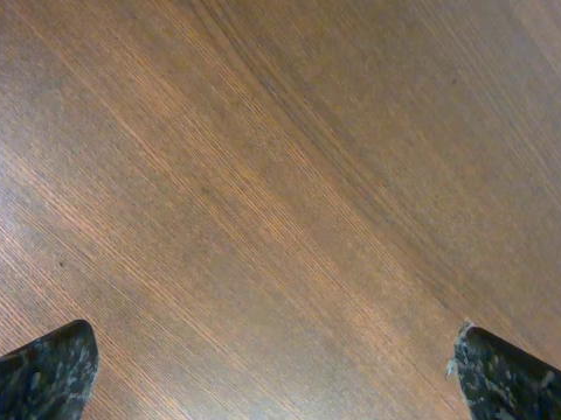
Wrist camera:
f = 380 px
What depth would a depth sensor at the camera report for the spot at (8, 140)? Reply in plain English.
Looking through the camera, the spot at (8, 140) is about 27.7 cm away.
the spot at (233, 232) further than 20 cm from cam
Yes
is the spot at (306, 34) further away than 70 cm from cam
No
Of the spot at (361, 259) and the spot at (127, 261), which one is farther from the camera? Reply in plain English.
Of the pair the spot at (127, 261) and the spot at (361, 259), the one farther out is the spot at (361, 259).
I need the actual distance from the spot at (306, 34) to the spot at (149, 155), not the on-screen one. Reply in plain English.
In the real scene, the spot at (306, 34) and the spot at (149, 155) are separated by 17.4 cm, point to point.
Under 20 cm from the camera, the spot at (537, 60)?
No
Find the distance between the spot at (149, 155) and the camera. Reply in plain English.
The spot at (149, 155) lies at roughly 30.1 cm from the camera.
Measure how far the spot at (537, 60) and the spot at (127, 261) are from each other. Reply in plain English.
The vector from the spot at (537, 60) to the spot at (127, 261) has a length of 45.6 cm.
